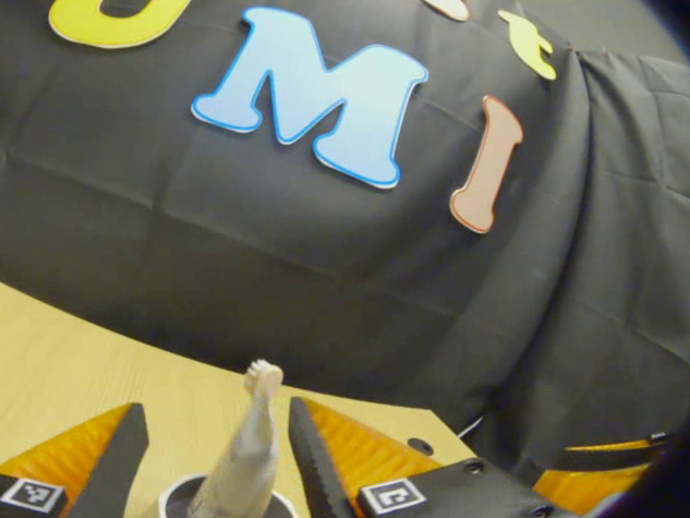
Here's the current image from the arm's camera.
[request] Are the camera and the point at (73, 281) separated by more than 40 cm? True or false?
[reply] True
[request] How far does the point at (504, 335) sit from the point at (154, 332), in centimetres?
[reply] roughly 92.8 cm
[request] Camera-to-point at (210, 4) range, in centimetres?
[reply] Depth: 49.5 cm.
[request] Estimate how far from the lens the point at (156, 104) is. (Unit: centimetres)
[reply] Roughly 49.5 cm.
